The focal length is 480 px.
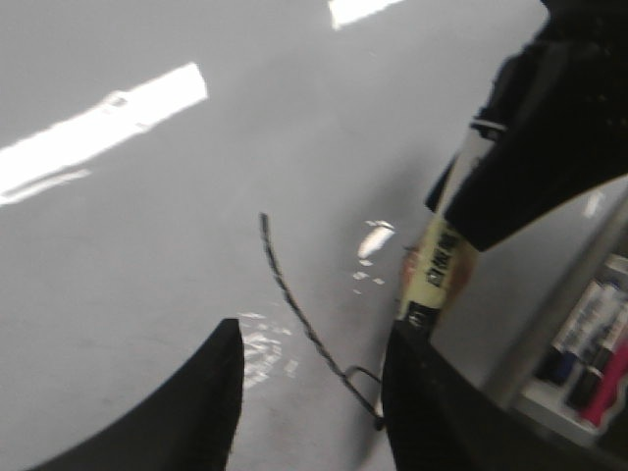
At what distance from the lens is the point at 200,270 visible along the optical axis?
0.730 ft

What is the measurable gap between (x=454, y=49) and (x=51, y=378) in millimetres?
322

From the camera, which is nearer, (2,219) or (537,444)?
(537,444)

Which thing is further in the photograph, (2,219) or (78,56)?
(78,56)

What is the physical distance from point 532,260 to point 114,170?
25.5 cm

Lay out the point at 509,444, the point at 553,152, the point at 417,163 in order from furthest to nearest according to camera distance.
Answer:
the point at 417,163, the point at 553,152, the point at 509,444

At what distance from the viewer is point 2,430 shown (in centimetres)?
17.5

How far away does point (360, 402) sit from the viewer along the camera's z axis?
0.231 m

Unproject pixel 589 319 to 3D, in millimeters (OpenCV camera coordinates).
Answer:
(280, 105, 498)

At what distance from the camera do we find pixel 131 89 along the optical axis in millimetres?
243

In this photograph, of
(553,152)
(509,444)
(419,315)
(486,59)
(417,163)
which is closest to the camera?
(509,444)

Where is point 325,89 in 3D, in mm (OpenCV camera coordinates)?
(6, -76, 293)

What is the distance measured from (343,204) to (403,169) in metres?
0.052

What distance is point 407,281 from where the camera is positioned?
0.205 metres

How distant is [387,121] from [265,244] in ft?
0.395

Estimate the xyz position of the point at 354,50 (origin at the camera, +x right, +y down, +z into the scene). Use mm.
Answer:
(26, -108, 317)

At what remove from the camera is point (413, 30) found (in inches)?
13.69

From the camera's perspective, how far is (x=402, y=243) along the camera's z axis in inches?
10.75

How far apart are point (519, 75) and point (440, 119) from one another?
0.127m

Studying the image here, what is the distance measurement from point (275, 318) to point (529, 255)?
0.181m

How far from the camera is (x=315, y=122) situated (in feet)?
0.919

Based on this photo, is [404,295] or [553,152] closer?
[553,152]

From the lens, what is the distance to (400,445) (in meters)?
0.098
